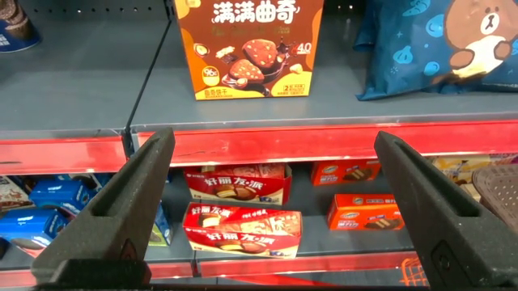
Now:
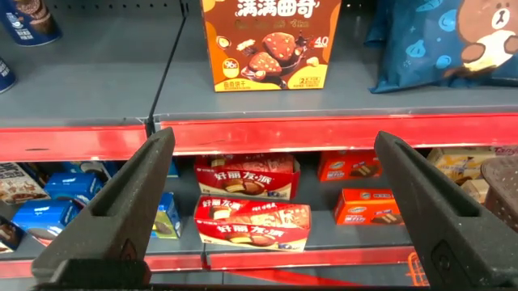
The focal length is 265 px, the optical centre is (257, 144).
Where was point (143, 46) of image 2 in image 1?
[125, 52]
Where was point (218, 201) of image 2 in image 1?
[207, 208]
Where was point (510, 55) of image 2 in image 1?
[500, 61]
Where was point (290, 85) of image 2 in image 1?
[274, 92]
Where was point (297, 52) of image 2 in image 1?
[279, 59]
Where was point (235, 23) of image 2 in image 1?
[212, 29]
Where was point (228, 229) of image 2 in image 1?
[218, 237]
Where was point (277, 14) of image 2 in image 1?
[255, 20]
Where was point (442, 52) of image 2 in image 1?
[430, 59]
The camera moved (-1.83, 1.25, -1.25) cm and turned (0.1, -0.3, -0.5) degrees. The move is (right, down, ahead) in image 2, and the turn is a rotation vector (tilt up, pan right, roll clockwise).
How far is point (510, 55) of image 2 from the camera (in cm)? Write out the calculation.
In image 1: (500, 61)
Lens distortion: small
With the camera's turn undone = (500, 61) rotated by (-0.1, 0.3, 0.5) degrees = (503, 63)
Shift in y = 63 - 55 = 8 px, too small to triangulate
Estimated depth ≈ 28.7 cm
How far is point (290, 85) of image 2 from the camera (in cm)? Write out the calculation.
In image 1: (274, 92)
Lens distortion: small
With the camera's turn undone = (274, 92) rotated by (-0.1, 0.3, 0.5) degrees = (276, 93)
Shift in x = 276 - 290 = -14 px
Pixels from centre = 276 - 257 = 19 px
Depth = (focal length * move right - pixels from centre * move ahead) / shift = (265 * (-1.83) - 19 * (-1.25)) / (-14) = (-484.95 - (-23.75)) / (-14) = -461.2 / (-14) = 32.9 cm
